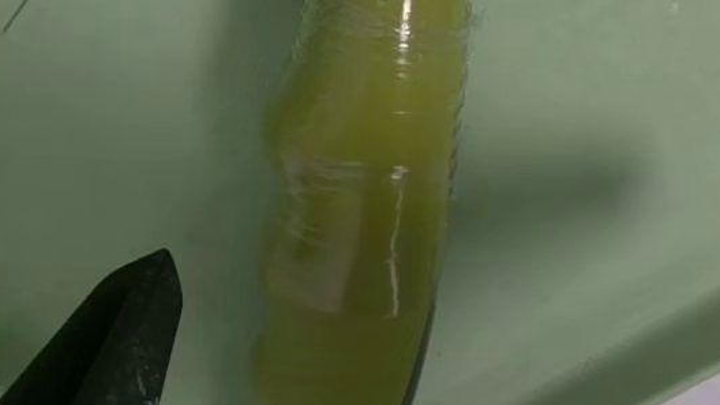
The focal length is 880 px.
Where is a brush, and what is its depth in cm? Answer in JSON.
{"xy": [356, 276], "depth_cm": 13.1}
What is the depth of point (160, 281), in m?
0.115
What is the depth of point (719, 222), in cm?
16.4
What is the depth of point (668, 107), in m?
0.153
